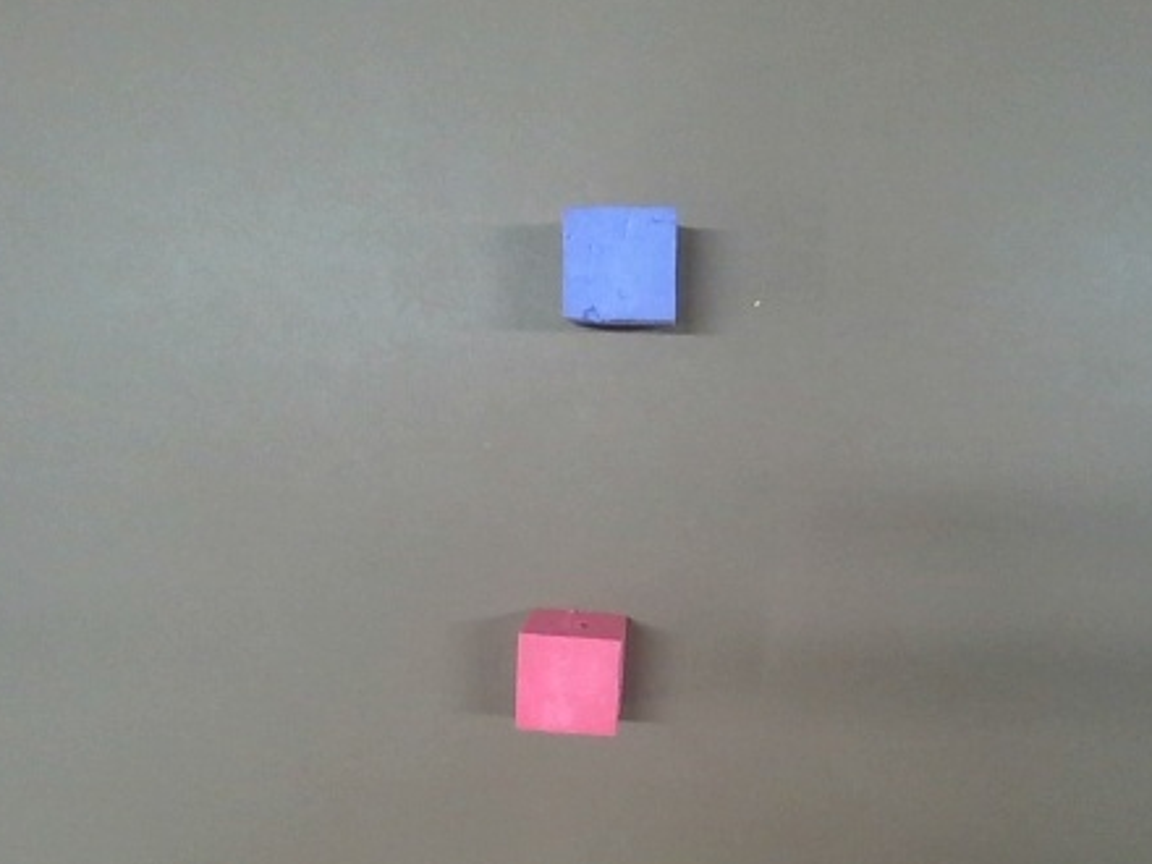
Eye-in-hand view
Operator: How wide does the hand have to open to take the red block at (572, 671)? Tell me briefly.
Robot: Probably around 0.062 metres.
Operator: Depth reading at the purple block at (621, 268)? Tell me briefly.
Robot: Approximately 0.546 metres.
